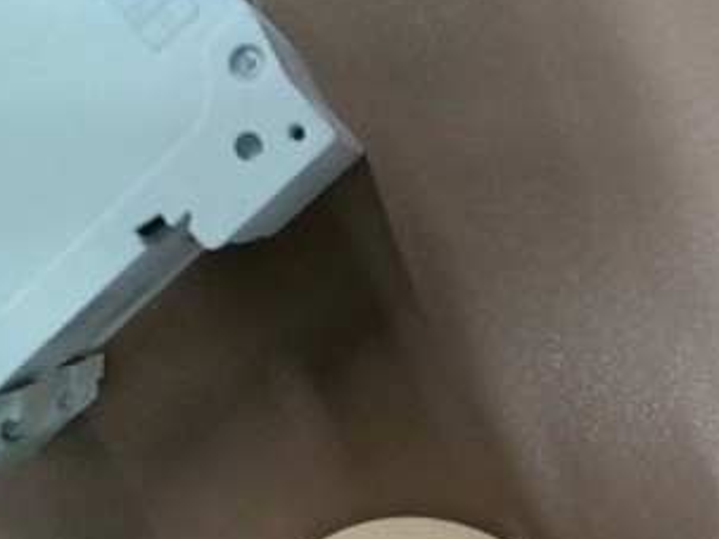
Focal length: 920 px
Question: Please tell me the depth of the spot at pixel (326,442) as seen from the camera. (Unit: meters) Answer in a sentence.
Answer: The range from the camera to the spot at pixel (326,442) is 0.146 m.

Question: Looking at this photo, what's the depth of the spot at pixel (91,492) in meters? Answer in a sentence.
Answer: The camera depth at the spot at pixel (91,492) is 0.150 m.

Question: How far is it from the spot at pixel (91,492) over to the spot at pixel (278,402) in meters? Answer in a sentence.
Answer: The spot at pixel (91,492) and the spot at pixel (278,402) sit about 0.034 m from each other.

